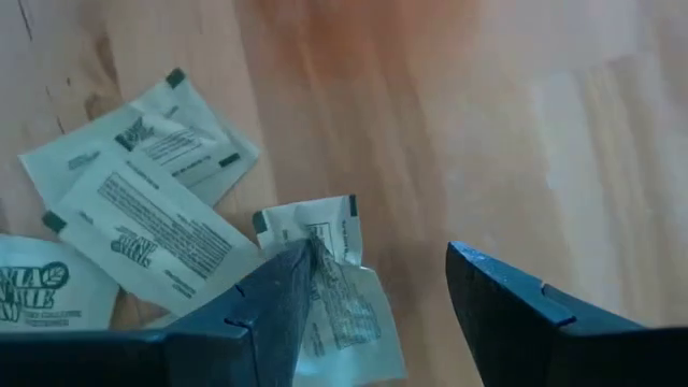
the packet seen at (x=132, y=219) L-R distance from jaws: Left by 7.9 cm.
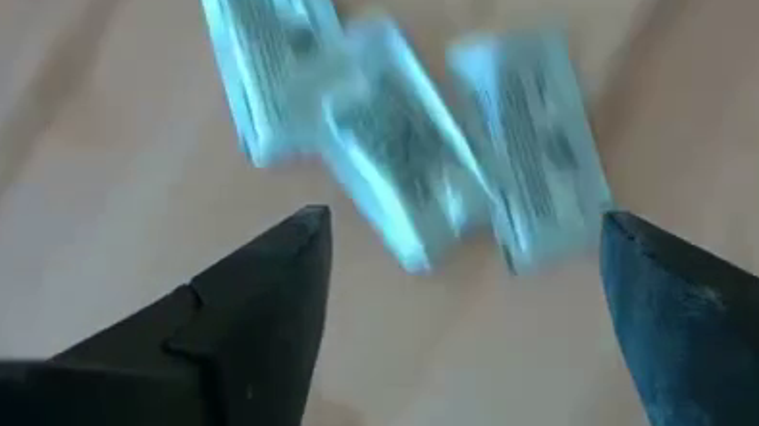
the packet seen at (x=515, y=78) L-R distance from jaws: Right by 1.6 cm.
